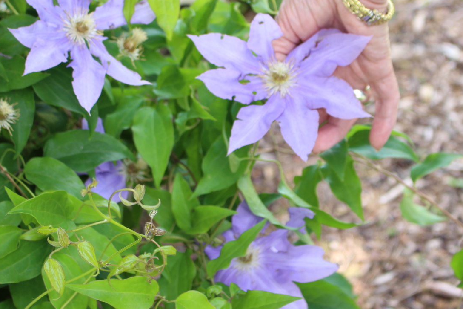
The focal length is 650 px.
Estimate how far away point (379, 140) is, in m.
0.50
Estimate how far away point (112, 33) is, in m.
0.47
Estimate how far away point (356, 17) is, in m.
0.51
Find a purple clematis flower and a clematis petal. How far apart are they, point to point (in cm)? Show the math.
Purple clematis flower: at (282, 81), depth ≈ 45.9 cm
Clematis petal: at (328, 52), depth ≈ 45.6 cm
Gap across the image ≈ 3.8 cm
Depth gap = 45.9 − 45.6 = 0.3 cm
Total distance = √(gap across the image² + depth gap²) = √(3.8² + 0.3²) = 3.8 cm
